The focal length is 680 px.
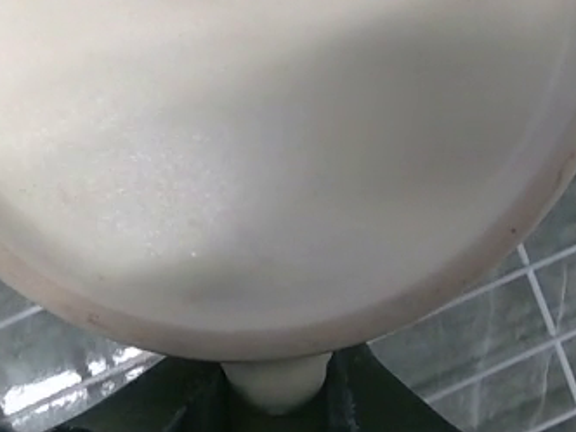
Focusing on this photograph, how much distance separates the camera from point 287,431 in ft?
0.346

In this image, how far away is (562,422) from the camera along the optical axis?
0.273 m

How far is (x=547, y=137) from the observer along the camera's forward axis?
0.088 metres

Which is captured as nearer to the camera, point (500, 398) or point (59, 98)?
point (59, 98)

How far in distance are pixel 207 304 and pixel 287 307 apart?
10 mm

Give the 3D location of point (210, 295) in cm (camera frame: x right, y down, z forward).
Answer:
(-1.0, 1.0, 8.7)

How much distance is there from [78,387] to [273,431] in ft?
0.545

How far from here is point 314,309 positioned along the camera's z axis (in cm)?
8.9

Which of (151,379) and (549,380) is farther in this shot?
(549,380)

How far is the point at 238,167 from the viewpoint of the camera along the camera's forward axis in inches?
3.35

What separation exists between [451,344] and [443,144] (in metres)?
0.192

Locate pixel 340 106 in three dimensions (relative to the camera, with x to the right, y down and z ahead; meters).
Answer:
(0.007, -0.014, 0.085)

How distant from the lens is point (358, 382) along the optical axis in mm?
96

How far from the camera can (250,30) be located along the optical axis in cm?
8.2

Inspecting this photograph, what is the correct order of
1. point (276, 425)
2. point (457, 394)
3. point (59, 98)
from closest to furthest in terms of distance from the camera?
point (59, 98) → point (276, 425) → point (457, 394)

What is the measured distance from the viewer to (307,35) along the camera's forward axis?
83 mm

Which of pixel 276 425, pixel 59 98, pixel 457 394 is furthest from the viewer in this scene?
pixel 457 394

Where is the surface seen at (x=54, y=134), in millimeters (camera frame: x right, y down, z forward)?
(-28, -10, 84)

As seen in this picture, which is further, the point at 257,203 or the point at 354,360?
the point at 354,360

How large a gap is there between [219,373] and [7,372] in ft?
0.573

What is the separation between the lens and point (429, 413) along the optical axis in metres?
0.086
